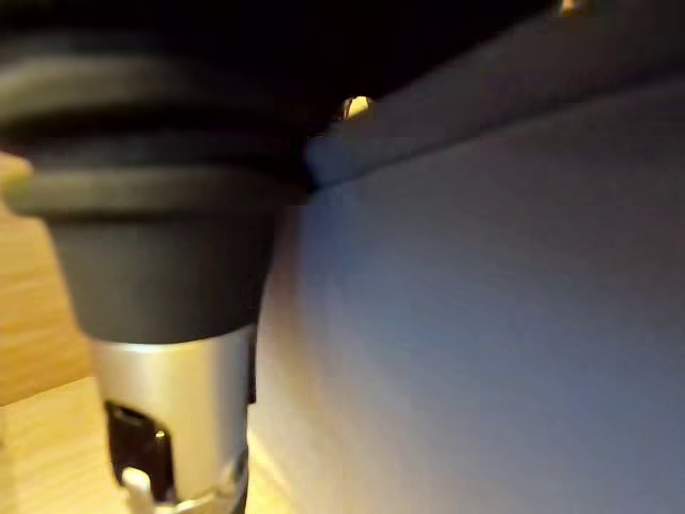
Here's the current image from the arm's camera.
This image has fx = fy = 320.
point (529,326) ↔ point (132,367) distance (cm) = 10.2
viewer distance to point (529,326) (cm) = 8.3
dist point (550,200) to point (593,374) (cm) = 4.3
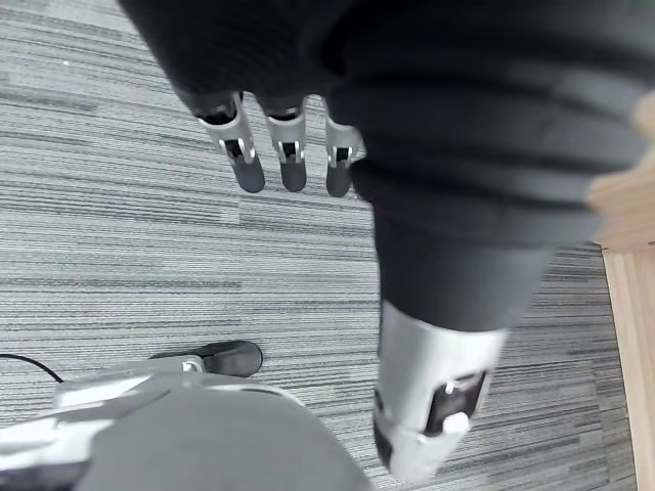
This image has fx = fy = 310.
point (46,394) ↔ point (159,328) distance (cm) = 16.8
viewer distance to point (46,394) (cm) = 44.5
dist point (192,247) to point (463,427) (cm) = 53.7
